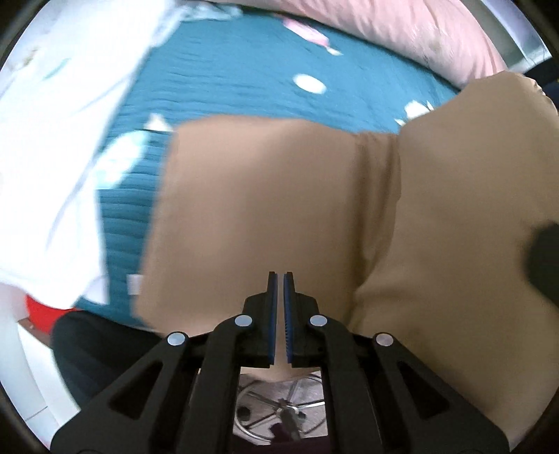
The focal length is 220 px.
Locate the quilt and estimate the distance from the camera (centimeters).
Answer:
(223, 70), 25.0 centimeters

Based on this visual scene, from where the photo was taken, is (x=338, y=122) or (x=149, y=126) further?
(x=338, y=122)

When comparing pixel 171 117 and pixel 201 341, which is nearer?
pixel 201 341

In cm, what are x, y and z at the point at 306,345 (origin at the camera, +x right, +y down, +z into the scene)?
(0.9, 4.2, 6.7)

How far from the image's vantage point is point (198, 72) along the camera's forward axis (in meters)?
0.24

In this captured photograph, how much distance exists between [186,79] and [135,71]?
0.313 ft

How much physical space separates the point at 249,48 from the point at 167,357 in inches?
15.82

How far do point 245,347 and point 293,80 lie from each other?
332 mm

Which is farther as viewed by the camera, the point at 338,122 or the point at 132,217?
the point at 338,122

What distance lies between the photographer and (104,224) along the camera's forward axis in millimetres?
190

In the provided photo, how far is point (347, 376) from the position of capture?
4.7cm

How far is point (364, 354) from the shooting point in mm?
62

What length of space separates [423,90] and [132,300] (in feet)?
2.14

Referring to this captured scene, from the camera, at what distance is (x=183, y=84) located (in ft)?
0.77

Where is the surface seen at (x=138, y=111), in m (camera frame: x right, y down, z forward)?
(-0.196, -0.157, 0.216)

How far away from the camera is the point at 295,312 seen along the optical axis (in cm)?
8.4

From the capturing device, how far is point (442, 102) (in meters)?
0.34

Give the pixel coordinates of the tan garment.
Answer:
(265, 195)

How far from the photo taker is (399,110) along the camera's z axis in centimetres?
30.3
